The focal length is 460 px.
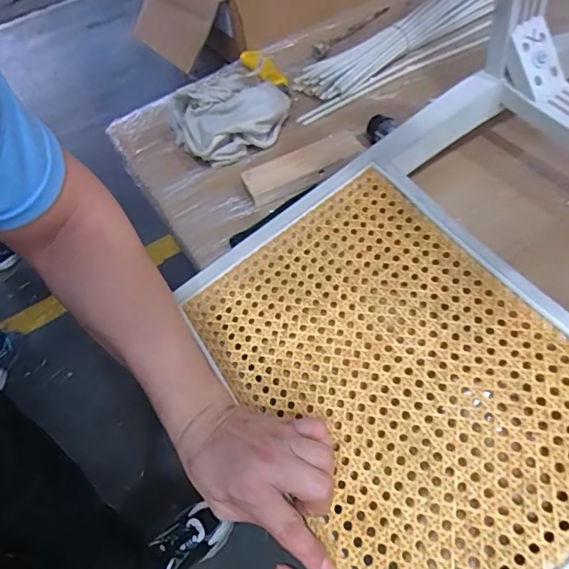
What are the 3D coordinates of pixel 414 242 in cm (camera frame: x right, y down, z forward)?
(13.6, -4.3, 47.9)

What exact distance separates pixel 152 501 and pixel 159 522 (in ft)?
0.208

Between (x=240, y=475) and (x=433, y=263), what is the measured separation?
0.274 meters

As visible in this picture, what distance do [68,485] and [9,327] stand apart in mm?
1054

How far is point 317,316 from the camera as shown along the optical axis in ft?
1.549

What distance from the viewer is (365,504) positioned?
0.379 metres

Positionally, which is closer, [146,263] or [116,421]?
[146,263]

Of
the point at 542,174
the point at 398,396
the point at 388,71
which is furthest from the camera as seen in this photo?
the point at 388,71

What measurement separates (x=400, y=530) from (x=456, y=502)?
0.049 meters

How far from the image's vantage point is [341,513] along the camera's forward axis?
1.252ft

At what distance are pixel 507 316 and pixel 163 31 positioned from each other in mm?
849

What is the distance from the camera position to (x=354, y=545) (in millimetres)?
366

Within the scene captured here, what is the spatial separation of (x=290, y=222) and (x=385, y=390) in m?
0.226

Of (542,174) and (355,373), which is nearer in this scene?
(355,373)

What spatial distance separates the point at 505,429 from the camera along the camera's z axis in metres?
0.367

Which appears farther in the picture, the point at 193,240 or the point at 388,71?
the point at 388,71

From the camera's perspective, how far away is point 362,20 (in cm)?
85.7

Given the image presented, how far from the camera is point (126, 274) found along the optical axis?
0.413m

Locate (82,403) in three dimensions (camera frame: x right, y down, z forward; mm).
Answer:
(-610, 358, 1380)

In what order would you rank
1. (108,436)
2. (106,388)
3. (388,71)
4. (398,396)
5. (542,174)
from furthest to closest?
(106,388), (108,436), (388,71), (542,174), (398,396)

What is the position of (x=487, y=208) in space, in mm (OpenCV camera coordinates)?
(252, -95, 569)

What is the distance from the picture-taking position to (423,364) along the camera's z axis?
415 millimetres

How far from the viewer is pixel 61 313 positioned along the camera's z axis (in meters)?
1.574
